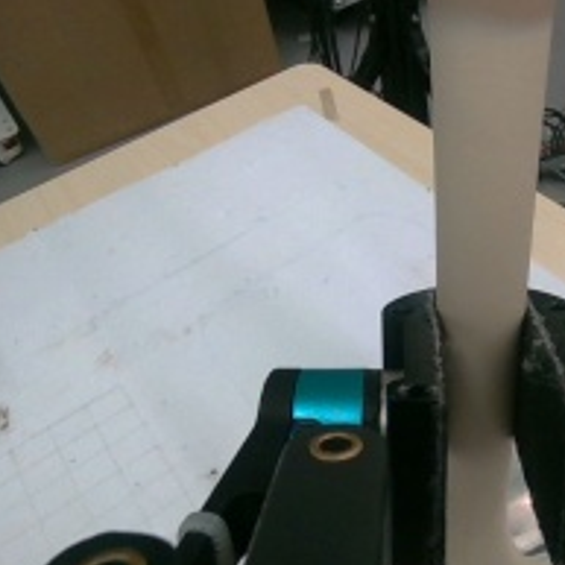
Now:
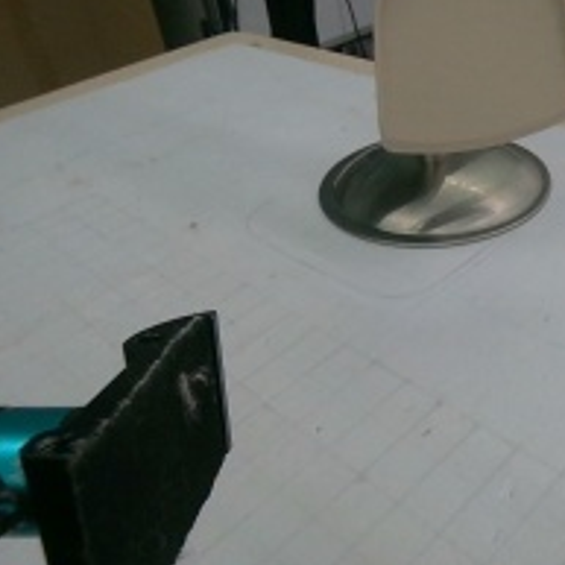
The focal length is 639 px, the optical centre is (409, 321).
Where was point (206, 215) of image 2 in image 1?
[228, 454]
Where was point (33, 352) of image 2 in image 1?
out of view
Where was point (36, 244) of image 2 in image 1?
[53, 470]
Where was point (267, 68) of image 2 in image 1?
[329, 165]
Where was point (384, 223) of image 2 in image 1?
hidden
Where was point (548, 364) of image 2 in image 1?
out of view
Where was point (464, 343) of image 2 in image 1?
out of view
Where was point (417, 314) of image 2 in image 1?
out of view
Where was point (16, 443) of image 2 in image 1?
on the gripper
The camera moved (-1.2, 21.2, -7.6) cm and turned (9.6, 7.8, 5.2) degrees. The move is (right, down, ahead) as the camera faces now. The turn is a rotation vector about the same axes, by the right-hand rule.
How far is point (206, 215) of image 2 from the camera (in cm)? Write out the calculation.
In image 1: (228, 454)
Lens distortion: small
Corrected for the turn = (228, 454) rotated by (-9.6, -7.8, -5.2) degrees = (136, 603)
Parallax in y = 603 − 215 = 388 px
Pixels from centre = 603 − 321 = 282 px
Depth = (focal length × move down − pixels from centre × move ahead) / parallax = (639 × 21.2 − 282 × (-7.6)) / 388 = (13546.8 − (-2143.2)) / 388 = 15690 / 388 = 40.4 cm
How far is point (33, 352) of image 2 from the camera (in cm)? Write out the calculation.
In image 1: out of view, so can't triangulate
Depth by eye ≈ 31.1 cm
